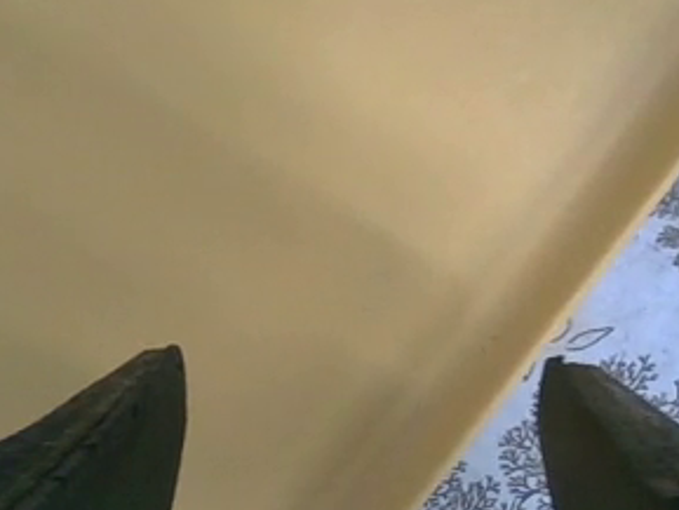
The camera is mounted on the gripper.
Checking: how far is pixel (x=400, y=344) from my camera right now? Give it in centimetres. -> 19.5 centimeters
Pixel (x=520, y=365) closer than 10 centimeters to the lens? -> nope
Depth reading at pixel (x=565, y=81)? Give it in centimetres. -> 18.4 centimeters
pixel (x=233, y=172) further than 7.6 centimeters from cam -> yep
